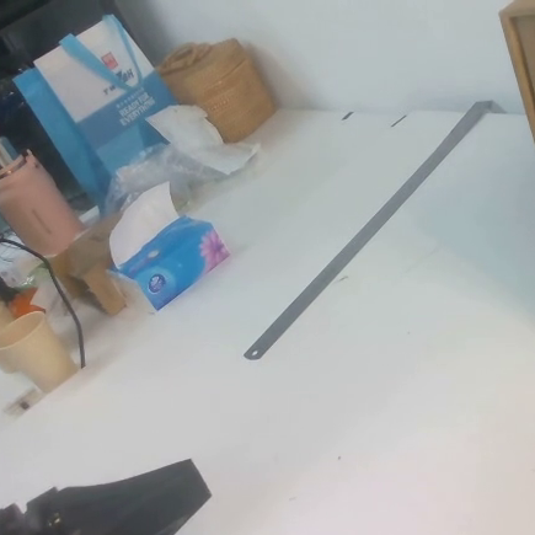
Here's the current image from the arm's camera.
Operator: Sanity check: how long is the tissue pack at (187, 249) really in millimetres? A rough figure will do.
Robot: I'd guess 129mm.
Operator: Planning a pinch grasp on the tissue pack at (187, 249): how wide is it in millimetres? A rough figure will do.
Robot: Around 83mm, I'd say.
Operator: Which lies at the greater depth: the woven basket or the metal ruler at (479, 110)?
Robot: The woven basket.
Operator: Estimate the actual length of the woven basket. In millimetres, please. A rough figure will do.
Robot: It measures roughly 225mm.
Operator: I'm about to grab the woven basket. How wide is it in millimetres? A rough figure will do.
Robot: About 137mm, judging by the image.
